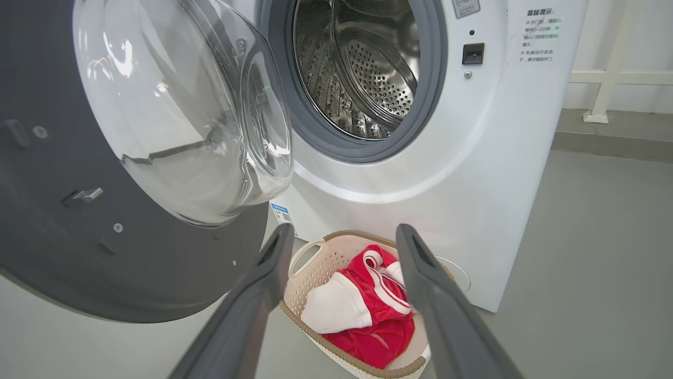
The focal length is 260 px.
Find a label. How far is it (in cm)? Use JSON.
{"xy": [281, 212], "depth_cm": 73.1}
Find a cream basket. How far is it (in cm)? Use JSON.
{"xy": [344, 243], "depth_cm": 57.9}
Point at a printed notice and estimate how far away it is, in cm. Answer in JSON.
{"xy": [540, 30], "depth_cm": 23.7}
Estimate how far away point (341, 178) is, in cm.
53.7
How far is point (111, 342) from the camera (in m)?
0.60
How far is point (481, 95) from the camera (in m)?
0.31
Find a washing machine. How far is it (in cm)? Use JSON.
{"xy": [356, 113], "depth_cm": 71.1}
